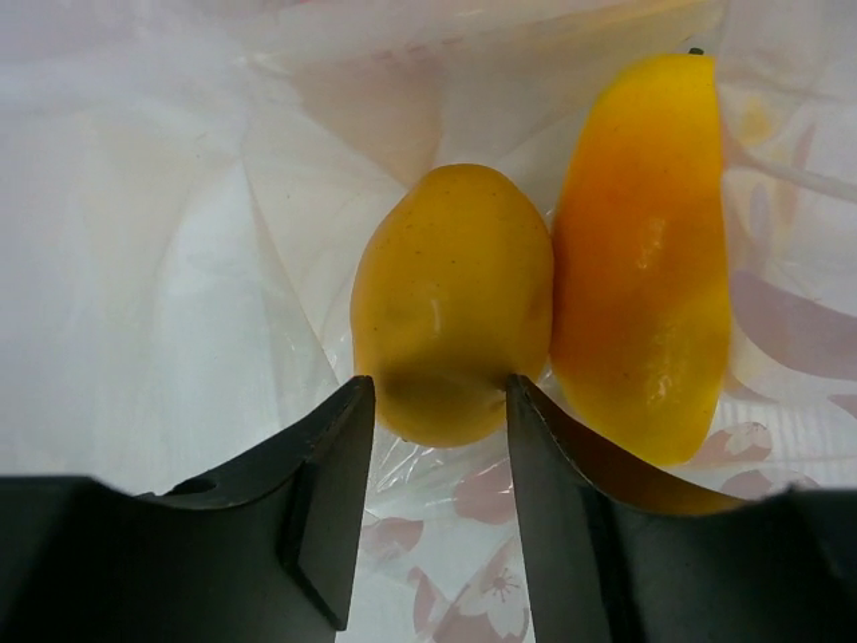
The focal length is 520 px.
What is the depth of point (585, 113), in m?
0.195
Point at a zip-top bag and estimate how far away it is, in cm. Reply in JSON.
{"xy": [160, 269], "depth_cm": 23.8}
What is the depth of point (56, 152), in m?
0.253
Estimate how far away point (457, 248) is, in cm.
13.8
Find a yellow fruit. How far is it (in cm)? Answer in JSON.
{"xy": [449, 295], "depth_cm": 13.5}
